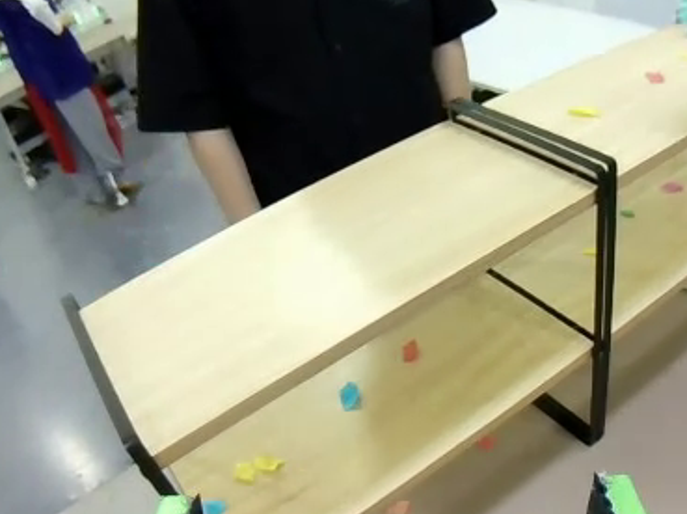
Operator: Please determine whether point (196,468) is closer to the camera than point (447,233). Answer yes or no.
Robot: no
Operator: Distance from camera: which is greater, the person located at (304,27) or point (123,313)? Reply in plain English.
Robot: The farther one is the person located at (304,27).
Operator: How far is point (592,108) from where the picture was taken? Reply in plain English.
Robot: Depth: 62.7 cm.
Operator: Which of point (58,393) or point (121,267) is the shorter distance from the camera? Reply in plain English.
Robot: Point (58,393) is nearer.
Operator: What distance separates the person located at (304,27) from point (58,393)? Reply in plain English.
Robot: Around 187.9 cm, point to point.
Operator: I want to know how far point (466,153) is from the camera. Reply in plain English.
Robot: About 59.5 cm.
